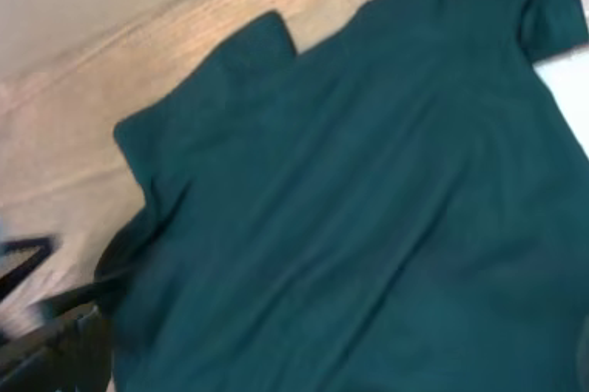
Give the along-axis distance from the fingertip plane to the cloth at (373, 250).
A) 116 mm
B) 253 mm
B
How far should you strafe to line up with the cloth at (373, 250)?
A) right 22 mm
B) left 22 mm
A
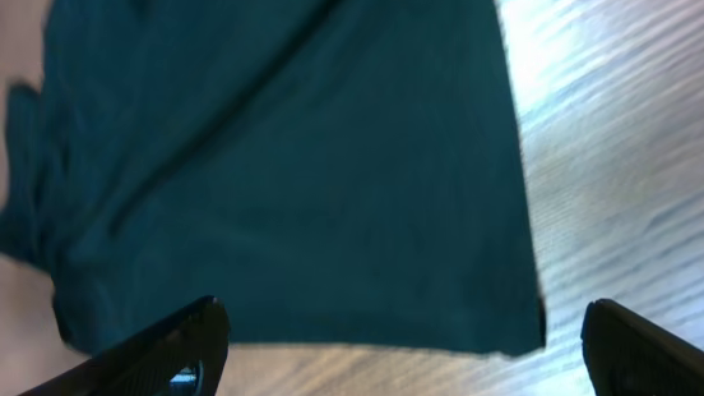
Give the along-axis distance from the fingertip plane to the cloth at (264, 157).
A) 522 mm
B) 247 mm
B
How far should you strafe to line up with the cloth?
A) right 119 mm
B) left 119 mm
B
